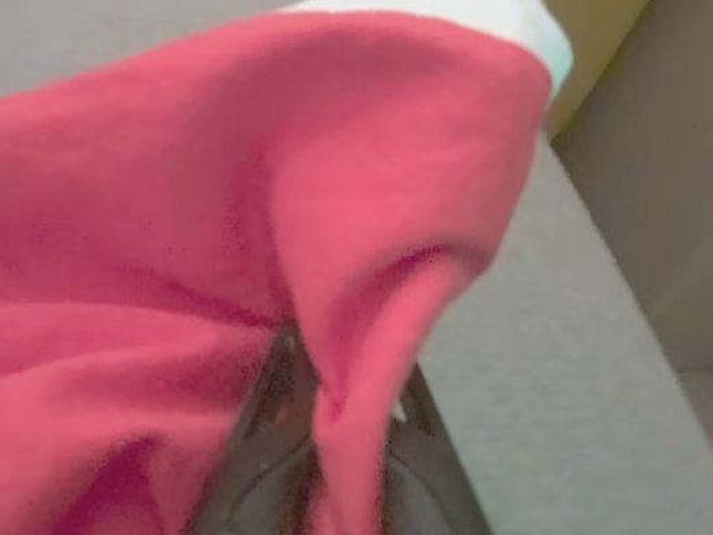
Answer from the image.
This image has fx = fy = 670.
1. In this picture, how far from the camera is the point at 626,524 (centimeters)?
roughly 20.9 centimetres
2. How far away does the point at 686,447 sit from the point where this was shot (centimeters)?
roughly 23.7 centimetres
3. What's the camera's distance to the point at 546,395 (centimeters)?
roughly 23.2 centimetres
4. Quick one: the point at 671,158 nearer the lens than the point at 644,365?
no
